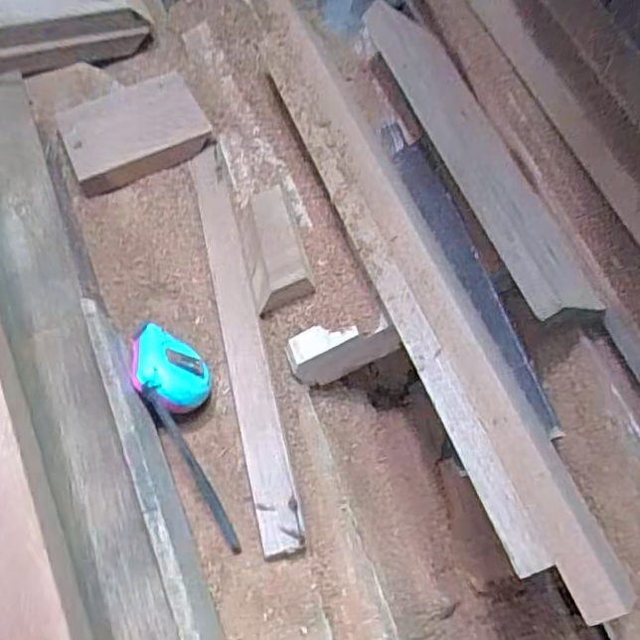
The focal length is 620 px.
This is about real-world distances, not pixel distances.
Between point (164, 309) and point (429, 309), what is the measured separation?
24.6 cm

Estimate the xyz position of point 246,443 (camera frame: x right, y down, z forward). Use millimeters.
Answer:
(-59, 100, 507)

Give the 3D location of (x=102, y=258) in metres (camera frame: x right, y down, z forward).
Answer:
(-0.212, -0.060, 0.609)

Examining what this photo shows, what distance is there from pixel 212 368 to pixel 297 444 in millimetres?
101

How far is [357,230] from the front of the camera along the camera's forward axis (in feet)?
1.788

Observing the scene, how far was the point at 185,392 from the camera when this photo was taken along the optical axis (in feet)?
1.609

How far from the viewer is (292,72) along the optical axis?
64.3 cm

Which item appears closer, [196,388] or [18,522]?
[18,522]

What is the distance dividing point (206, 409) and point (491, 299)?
282 millimetres

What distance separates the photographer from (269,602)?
45.3 cm

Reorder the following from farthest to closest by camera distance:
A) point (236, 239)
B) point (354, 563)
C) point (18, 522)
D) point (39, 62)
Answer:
point (39, 62)
point (236, 239)
point (354, 563)
point (18, 522)

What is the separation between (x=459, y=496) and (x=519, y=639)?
13.9 cm

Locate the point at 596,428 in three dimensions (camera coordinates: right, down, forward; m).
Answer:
(0.253, 0.100, 0.572)

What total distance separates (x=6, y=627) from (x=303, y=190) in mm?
437

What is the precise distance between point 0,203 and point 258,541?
375 mm

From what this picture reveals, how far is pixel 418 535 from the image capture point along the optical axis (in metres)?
0.587

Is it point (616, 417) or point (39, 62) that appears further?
point (39, 62)

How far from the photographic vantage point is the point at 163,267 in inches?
23.64

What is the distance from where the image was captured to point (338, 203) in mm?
563

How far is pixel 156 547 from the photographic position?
0.380m

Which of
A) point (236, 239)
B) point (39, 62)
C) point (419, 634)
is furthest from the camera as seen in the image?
point (39, 62)

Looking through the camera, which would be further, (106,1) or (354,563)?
(106,1)

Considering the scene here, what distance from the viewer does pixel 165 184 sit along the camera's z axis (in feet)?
2.139
